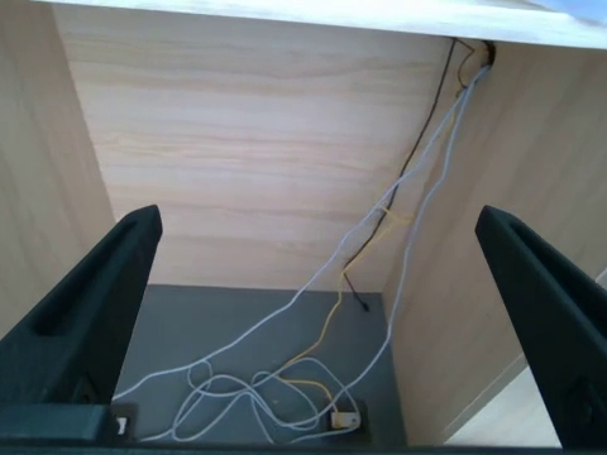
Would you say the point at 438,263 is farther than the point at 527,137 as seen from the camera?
Yes

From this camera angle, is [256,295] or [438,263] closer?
[438,263]

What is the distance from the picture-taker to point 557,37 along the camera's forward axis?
26.6 cm

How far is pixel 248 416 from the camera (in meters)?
1.019

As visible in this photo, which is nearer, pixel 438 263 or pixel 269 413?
pixel 438 263

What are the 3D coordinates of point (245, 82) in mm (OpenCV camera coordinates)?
(-110, -273, 822)

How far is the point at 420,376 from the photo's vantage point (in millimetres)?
973

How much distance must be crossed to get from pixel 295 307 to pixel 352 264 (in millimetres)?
203

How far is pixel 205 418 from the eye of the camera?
1.007 metres

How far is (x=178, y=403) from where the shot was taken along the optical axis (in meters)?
1.020

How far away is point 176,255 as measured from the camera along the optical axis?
1.148 meters

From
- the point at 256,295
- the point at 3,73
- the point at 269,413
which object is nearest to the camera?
the point at 3,73

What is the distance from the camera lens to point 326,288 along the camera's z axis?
125.9 centimetres

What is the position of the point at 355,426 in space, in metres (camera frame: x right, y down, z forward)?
(0.125, 0.481, 1.027)

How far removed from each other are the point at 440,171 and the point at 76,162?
739 mm

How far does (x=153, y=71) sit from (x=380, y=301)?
848 millimetres

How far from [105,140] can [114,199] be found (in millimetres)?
163

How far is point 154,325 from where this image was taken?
3.752 ft

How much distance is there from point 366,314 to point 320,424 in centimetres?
33.1

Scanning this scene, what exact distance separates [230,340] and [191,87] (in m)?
0.650

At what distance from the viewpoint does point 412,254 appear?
1055 millimetres

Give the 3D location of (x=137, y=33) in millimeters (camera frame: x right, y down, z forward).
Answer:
(-291, -338, 753)

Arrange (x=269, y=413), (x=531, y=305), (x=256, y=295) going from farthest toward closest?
(x=256, y=295)
(x=269, y=413)
(x=531, y=305)
